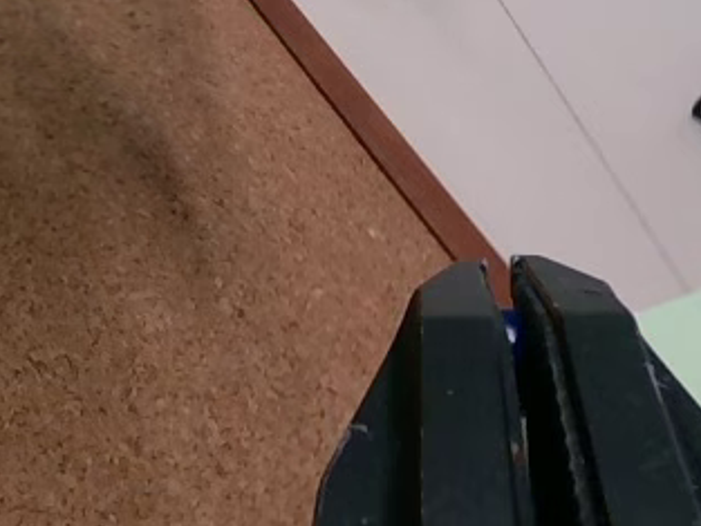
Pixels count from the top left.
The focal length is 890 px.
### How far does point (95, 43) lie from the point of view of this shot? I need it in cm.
Roughly 24.7 centimetres from the viewpoint.

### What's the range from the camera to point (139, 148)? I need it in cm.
Estimated at 22.7 centimetres.

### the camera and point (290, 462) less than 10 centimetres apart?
No

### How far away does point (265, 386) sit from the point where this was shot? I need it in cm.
That's 19.6 centimetres.

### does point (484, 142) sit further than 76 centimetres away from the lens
No

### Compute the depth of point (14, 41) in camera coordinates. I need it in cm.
It's roughly 23.2 centimetres from the lens.

